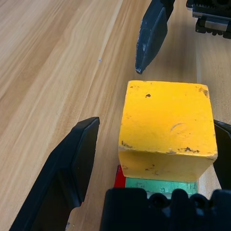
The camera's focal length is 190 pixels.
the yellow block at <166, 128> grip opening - 4.1 cm
